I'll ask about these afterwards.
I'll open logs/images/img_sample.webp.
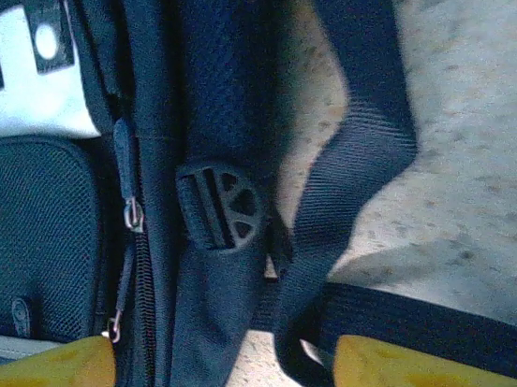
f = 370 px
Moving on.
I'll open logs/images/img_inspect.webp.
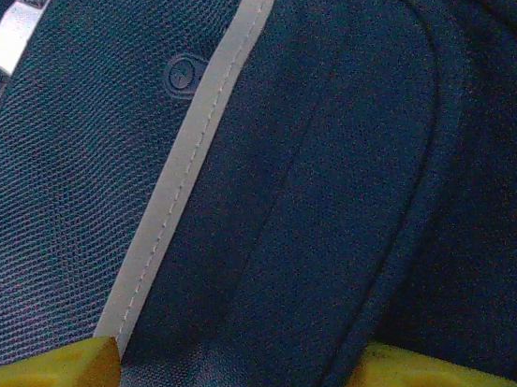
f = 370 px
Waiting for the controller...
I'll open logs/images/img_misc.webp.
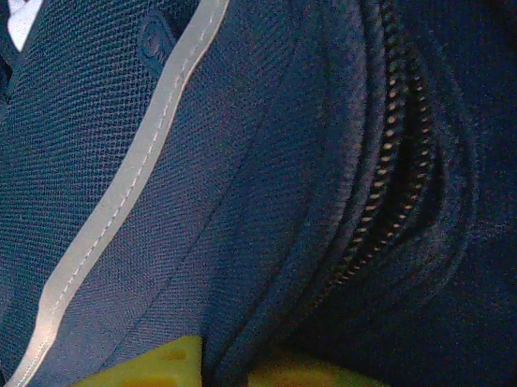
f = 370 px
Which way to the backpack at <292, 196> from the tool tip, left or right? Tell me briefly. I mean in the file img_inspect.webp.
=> Right, as far as I can tell.
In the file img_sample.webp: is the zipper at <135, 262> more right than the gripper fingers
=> No
